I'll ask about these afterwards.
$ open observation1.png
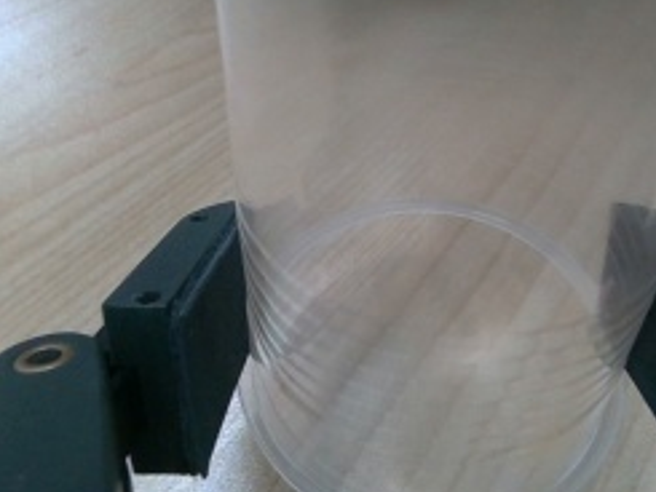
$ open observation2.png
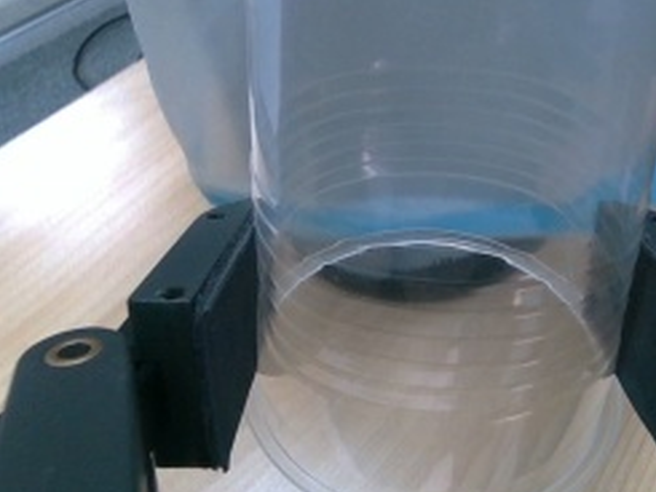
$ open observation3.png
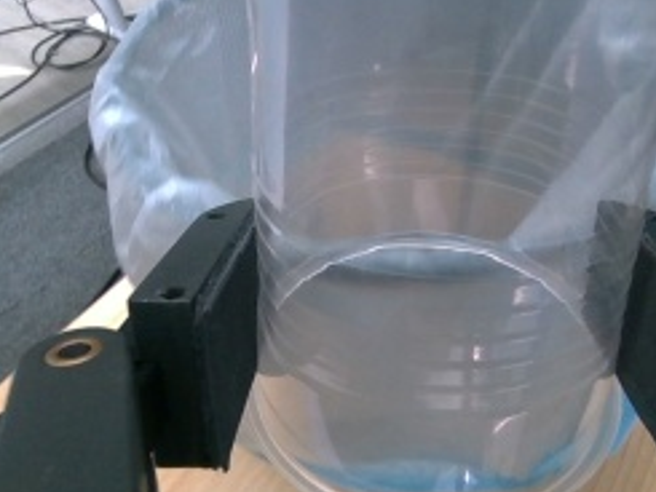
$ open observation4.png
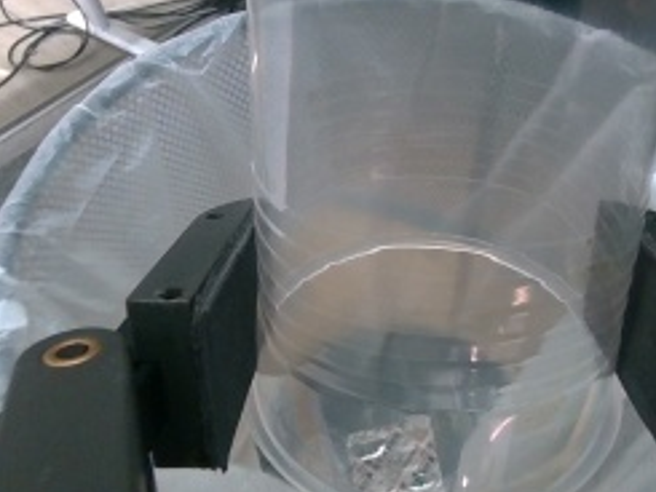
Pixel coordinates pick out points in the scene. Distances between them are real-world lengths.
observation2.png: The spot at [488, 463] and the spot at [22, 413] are 65 millimeters apart.
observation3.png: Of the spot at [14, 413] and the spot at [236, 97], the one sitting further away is the spot at [236, 97].
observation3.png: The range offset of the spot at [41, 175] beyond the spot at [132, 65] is 1360 millimeters.
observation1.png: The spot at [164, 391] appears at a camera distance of 77 millimeters.
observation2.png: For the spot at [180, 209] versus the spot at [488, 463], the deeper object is the spot at [180, 209].
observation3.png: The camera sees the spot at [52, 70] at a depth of 1901 millimeters.
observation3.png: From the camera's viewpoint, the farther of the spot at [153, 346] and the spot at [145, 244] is the spot at [145, 244].
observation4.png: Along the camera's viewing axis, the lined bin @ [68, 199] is 203 millimeters out.
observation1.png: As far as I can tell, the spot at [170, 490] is 119 millimeters from the camera.
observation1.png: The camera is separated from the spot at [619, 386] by 118 millimeters.
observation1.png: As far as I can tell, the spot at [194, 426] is 79 millimeters from the camera.
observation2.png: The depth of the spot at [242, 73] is 181 millimeters.
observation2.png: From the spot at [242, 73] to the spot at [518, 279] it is 126 millimeters.
